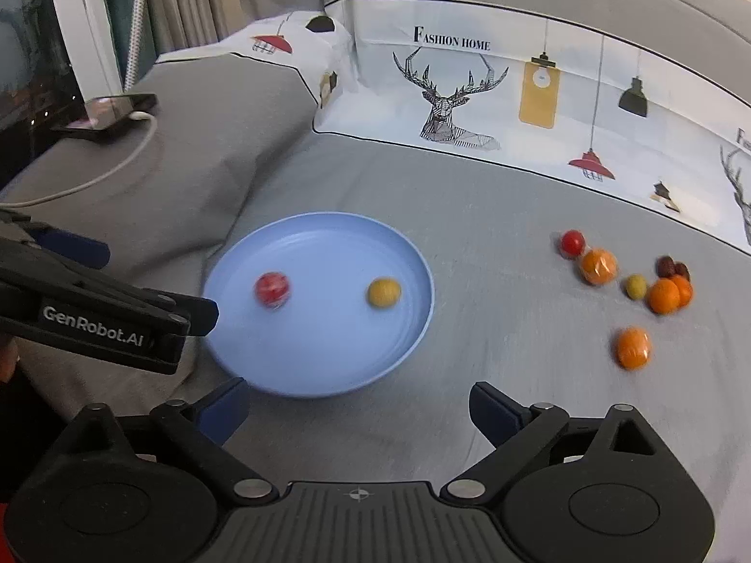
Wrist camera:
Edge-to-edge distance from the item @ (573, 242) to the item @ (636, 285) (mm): 60 mm
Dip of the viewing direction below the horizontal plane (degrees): 49 deg
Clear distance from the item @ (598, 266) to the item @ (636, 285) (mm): 19 mm
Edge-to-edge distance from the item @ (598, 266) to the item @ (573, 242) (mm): 16 mm
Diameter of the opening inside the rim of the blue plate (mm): 190 mm
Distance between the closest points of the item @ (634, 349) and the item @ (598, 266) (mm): 61 mm
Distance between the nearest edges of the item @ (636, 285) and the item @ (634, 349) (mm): 58 mm
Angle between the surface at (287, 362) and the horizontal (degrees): 7 deg
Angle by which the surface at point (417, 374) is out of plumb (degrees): 90 deg
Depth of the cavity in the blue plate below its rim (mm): 20 mm
